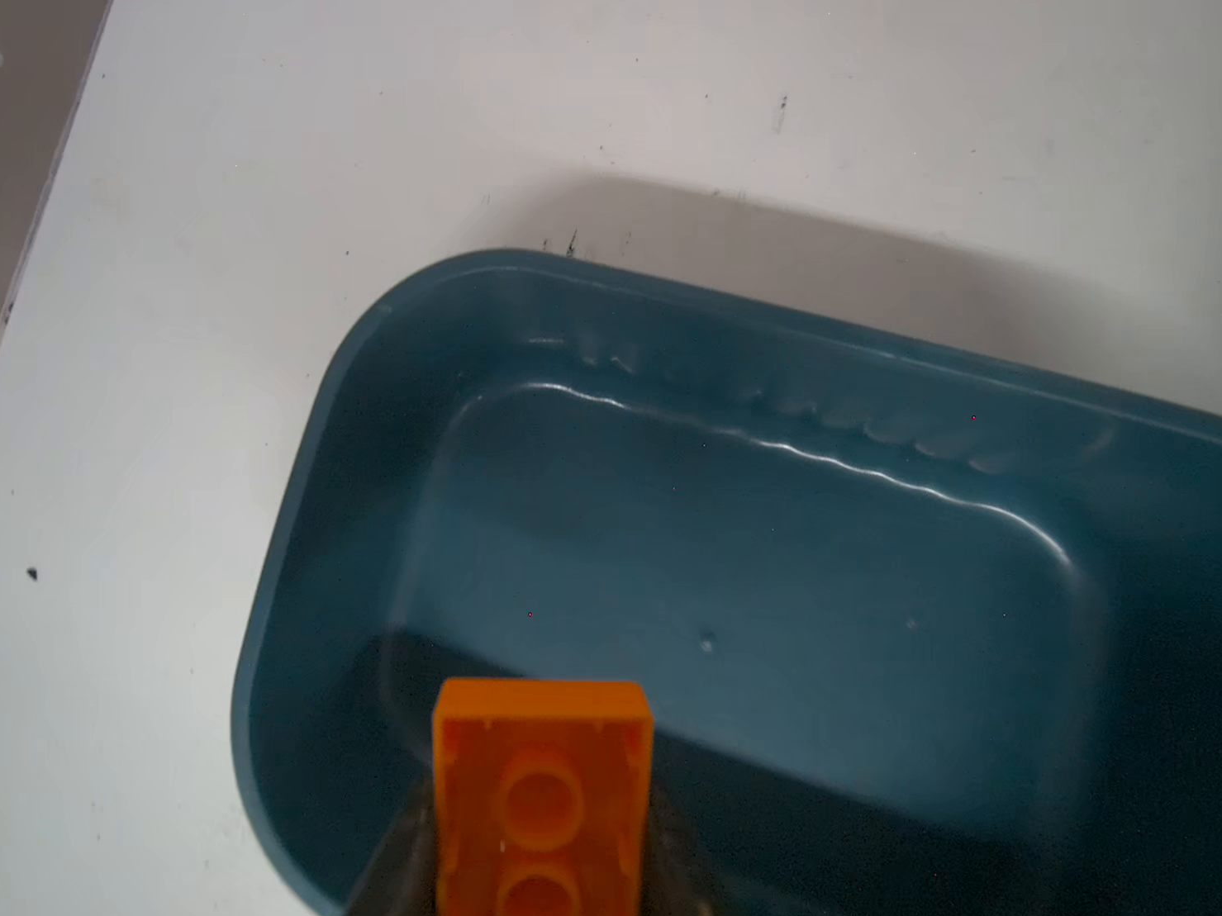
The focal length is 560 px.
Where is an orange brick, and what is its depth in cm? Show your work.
Position in the image: (544, 738)
Edges: (435, 834), (644, 834)
Size in the image = 644 - 435 = 209 px
Real size ~ 3.0 cm
Distance from the camera = focal length * real size / size in the image = 560 * 3.0 / 209 = 8.0 cm
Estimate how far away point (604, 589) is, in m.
0.192
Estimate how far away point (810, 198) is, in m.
0.197
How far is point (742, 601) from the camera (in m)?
0.185
